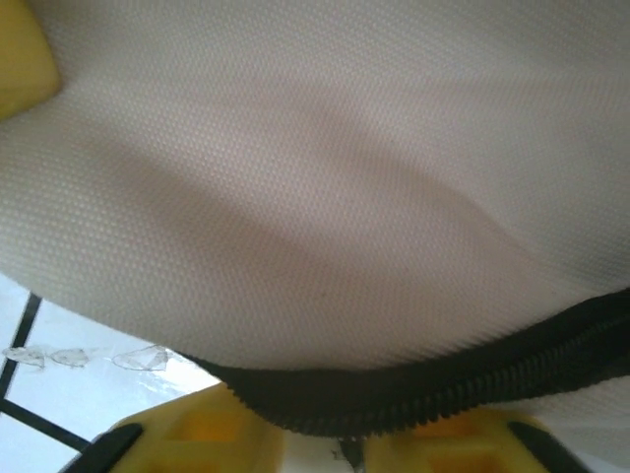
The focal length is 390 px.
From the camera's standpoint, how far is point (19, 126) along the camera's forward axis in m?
0.062

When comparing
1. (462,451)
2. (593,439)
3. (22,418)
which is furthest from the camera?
(22,418)

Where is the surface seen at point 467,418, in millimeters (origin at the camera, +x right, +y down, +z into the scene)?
(26, 31, 67)

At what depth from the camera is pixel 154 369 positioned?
102mm

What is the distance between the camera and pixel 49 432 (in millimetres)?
105

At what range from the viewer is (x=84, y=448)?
10.5cm

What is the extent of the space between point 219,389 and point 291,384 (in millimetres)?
20

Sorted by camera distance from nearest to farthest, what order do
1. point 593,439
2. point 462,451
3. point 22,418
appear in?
1. point 462,451
2. point 593,439
3. point 22,418

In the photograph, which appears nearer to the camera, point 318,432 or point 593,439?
point 318,432

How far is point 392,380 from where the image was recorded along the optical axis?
0.210 ft

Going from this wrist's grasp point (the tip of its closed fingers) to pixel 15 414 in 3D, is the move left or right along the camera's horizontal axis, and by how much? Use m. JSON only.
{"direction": "left", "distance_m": 0.085}

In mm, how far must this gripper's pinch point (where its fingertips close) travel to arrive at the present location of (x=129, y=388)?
52

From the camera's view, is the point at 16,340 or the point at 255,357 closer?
the point at 255,357

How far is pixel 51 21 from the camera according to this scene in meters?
0.067

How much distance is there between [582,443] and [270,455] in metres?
0.070

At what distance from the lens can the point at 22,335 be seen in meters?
0.106

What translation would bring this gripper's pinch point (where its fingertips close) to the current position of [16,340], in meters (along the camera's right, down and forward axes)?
(-0.084, -0.007, 0.013)

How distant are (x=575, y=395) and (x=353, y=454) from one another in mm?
51

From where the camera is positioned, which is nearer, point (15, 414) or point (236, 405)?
point (236, 405)

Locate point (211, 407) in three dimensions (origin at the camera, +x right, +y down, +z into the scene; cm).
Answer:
(-1.9, 3.0, 7.1)

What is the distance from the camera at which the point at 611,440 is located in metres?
0.087

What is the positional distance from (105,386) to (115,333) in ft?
0.049

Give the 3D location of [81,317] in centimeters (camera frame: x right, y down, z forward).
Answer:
(-6.3, 2.1, 10.4)

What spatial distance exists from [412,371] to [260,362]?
1.01 inches

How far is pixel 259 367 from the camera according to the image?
2.52 inches
